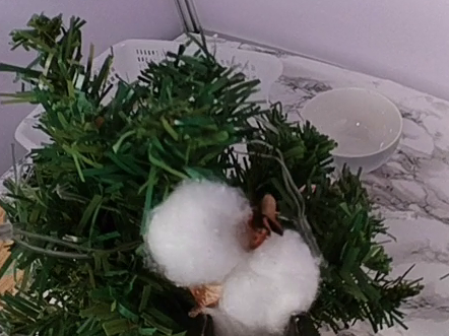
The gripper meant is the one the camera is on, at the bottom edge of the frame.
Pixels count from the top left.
Straight-line range from the fingertips to the white bowl seen at (360, 118): 36 centimetres.
Reaching the white cotton boll seen at (271, 287) means the fingers travel 1 centimetre to the right, 2 centimetres up and 0 centimetres forward.
